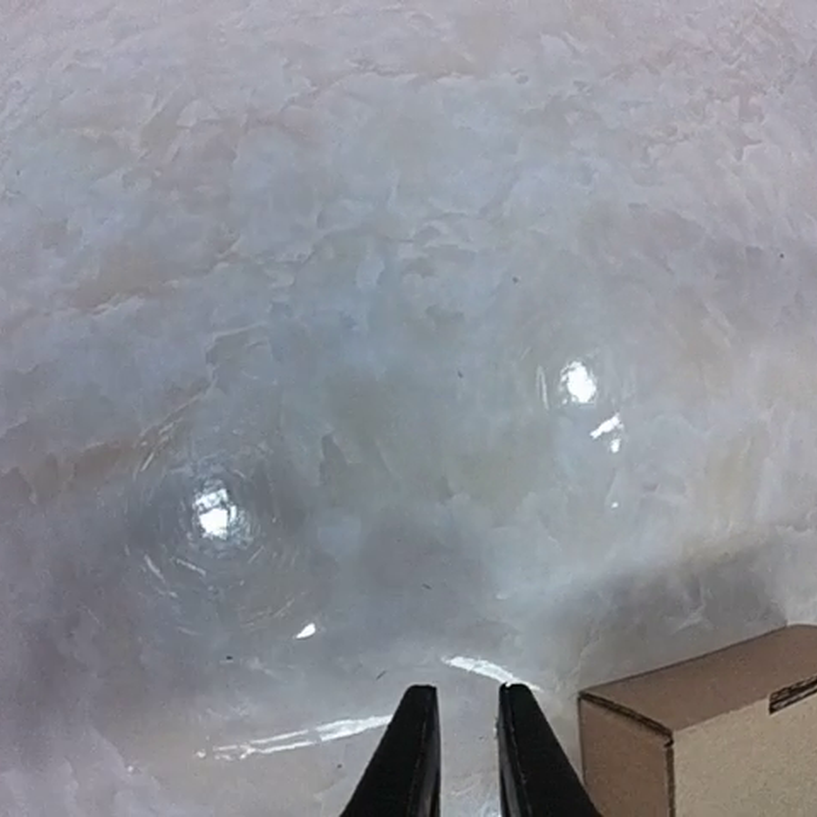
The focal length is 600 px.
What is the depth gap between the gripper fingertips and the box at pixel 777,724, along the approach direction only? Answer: To be level with the box at pixel 777,724, the gripper must still advance 12 mm.
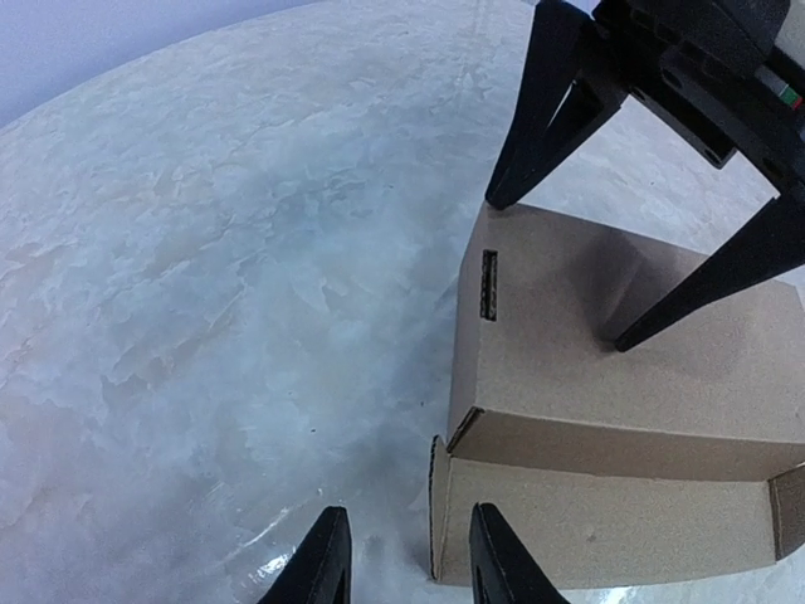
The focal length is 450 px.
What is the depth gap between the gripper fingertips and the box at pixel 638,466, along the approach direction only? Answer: To be level with the box at pixel 638,466, the gripper must still advance 44 mm.
